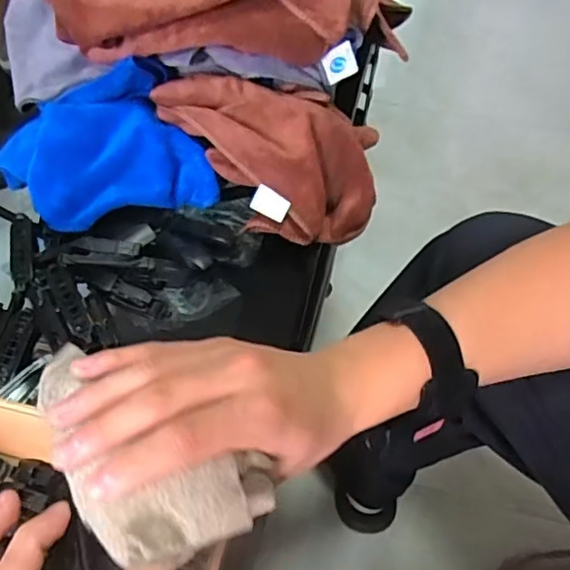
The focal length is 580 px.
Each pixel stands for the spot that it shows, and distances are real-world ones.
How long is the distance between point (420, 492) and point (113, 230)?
58.0 centimetres

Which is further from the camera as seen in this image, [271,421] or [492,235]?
[492,235]

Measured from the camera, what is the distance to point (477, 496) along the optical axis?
83.0cm

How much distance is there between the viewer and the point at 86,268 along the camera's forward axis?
1.667 feet

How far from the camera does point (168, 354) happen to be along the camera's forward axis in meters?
0.285

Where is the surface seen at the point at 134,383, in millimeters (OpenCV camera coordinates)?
(-71, 47, 263)

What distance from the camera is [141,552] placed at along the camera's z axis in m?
0.220

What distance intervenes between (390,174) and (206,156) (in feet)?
2.418

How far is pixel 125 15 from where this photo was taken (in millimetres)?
476

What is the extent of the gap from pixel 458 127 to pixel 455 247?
0.891 metres

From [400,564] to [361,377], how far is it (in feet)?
2.043

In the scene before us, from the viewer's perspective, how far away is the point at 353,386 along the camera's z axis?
0.316 meters

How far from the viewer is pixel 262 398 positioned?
258 mm

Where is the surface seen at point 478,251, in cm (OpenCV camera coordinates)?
(14.9, -2.3, 46.7)

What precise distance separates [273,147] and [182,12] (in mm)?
125

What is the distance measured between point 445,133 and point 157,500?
119.1 centimetres

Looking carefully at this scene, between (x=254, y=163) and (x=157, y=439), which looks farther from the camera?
(x=254, y=163)

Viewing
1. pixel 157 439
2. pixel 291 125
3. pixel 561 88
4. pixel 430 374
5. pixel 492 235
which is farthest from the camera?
pixel 561 88

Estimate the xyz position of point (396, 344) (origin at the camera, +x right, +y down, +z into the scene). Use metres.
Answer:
(0.063, 0.035, 0.335)

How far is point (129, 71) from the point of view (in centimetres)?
51.0

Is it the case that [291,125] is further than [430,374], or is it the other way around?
[291,125]

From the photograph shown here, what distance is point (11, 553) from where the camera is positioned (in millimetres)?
218

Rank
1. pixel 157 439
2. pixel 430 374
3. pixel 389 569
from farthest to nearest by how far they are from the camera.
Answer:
pixel 389 569, pixel 430 374, pixel 157 439
